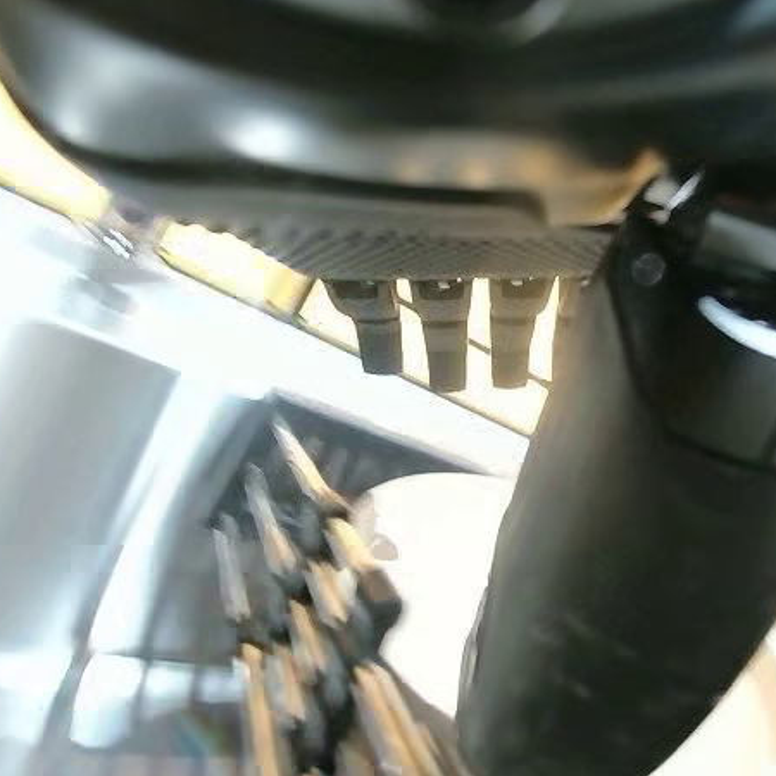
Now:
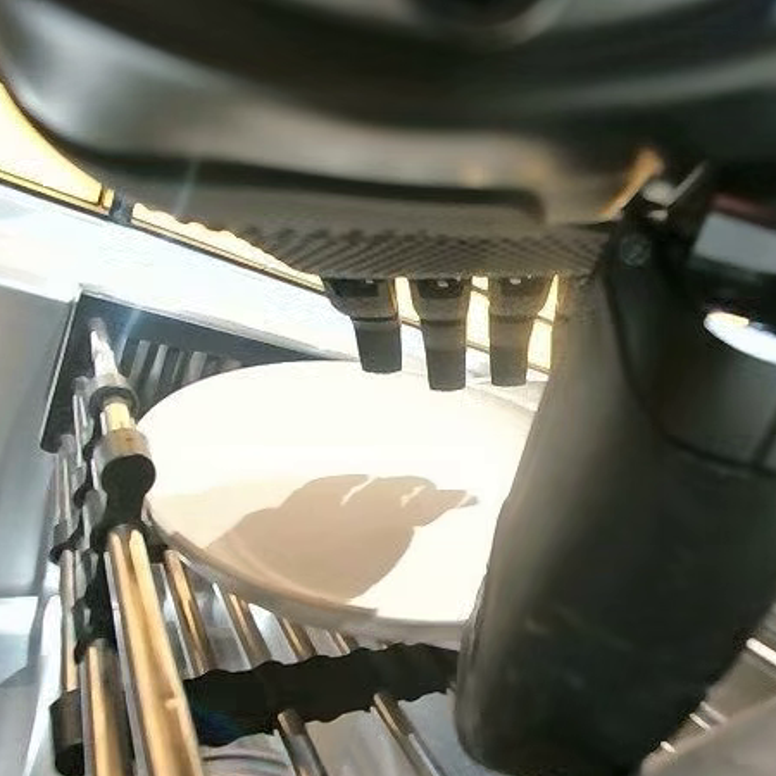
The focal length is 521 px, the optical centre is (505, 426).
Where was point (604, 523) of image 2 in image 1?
on the gripper
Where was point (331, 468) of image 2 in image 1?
hidden
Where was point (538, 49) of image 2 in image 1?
on the gripper
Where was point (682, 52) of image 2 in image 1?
on the gripper
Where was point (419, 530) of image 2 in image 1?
hidden
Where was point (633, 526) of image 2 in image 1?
on the gripper
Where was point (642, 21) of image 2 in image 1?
on the gripper
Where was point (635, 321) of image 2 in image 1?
on the gripper
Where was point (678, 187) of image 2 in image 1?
on the gripper
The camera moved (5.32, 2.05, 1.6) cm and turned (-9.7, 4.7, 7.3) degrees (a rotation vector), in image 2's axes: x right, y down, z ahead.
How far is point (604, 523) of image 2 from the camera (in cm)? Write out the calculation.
Same point in image 1: it moves with the camera, so can't triangulate
Depth ≈ 6.1 cm
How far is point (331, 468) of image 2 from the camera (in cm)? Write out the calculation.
Same point in image 1: hidden, so can't triangulate
Depth ≈ 21.2 cm
